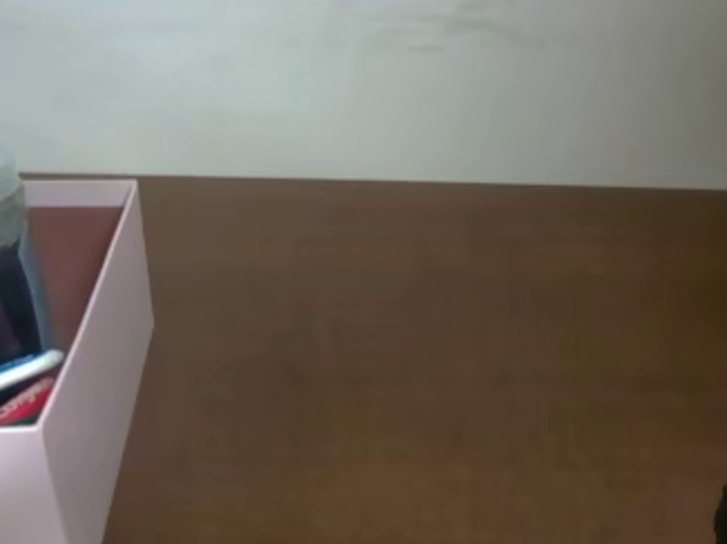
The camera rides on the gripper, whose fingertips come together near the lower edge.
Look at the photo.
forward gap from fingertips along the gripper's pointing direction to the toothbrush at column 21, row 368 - 21.1 cm
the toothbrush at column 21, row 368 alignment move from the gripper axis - 14.5 cm to the left, 11.3 cm down
